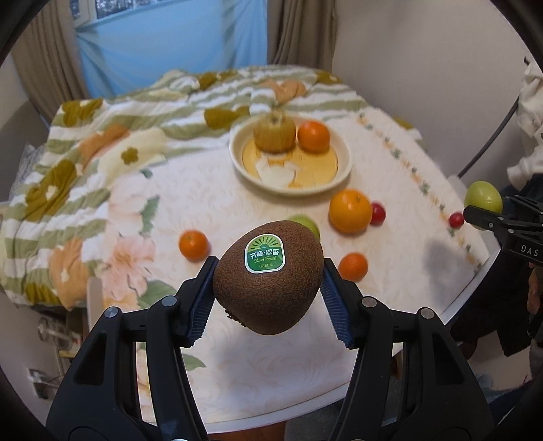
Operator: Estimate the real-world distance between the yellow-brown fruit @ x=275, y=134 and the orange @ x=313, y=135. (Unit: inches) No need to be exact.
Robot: 3 in
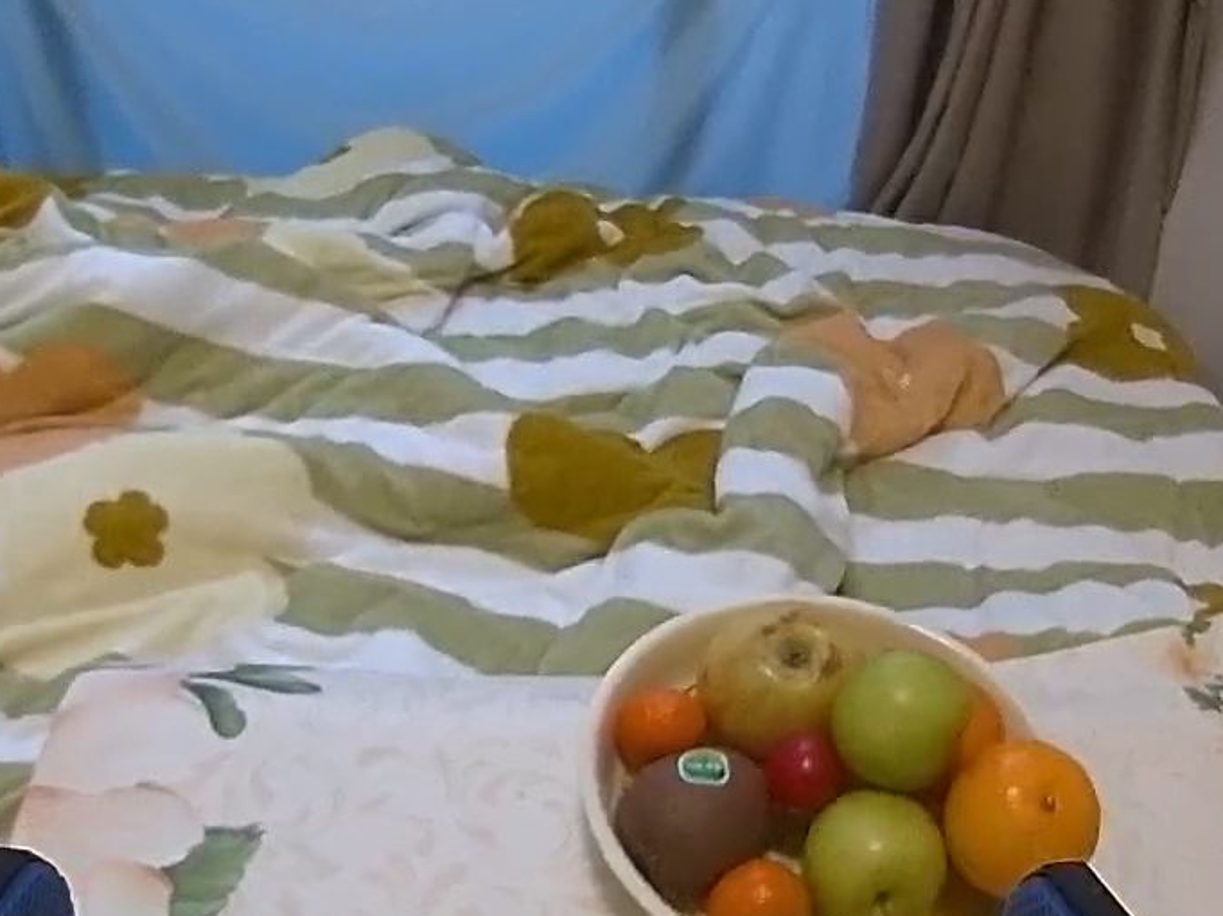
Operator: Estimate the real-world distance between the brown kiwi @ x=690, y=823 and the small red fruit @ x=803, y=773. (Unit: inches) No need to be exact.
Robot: 2 in
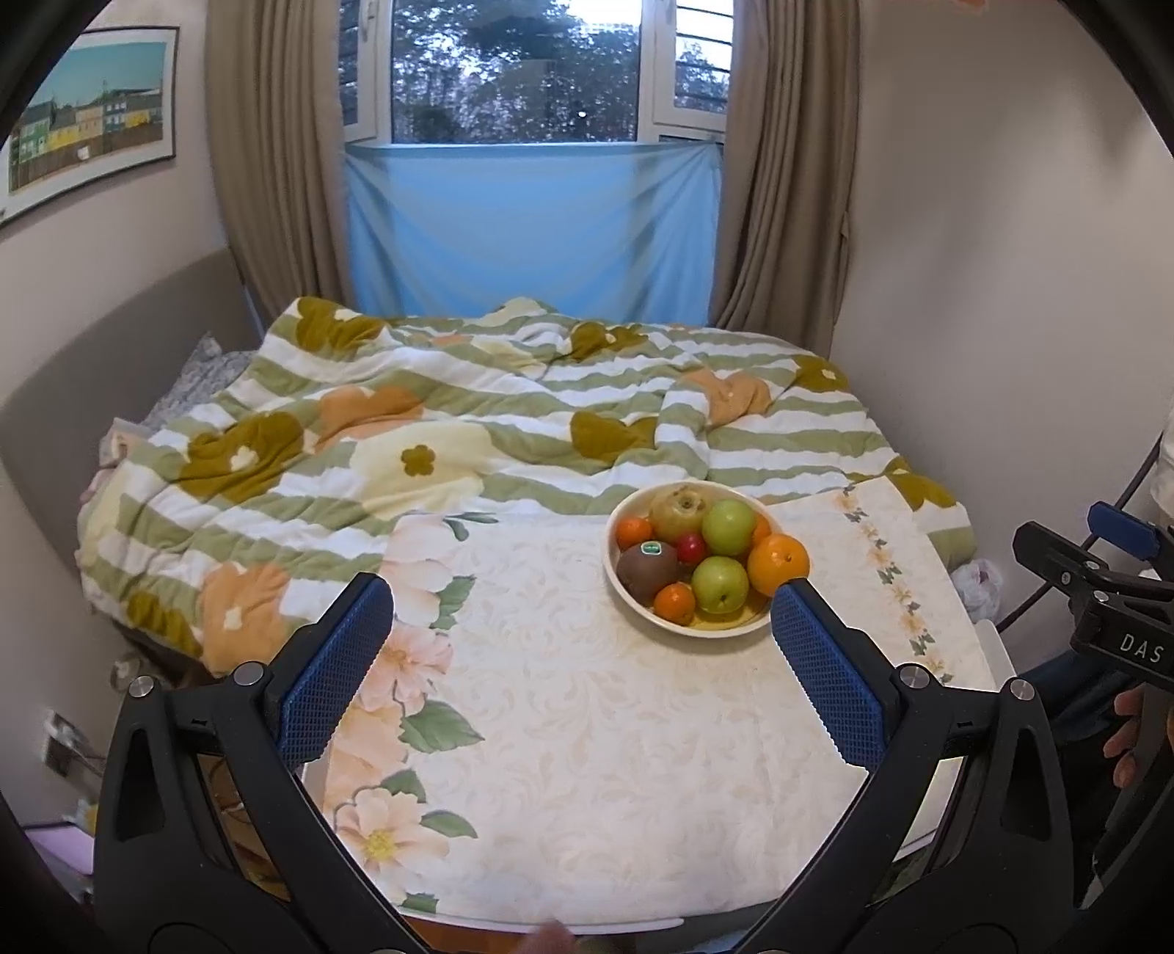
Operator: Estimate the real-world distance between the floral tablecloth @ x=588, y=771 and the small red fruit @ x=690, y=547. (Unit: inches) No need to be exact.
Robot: 9 in
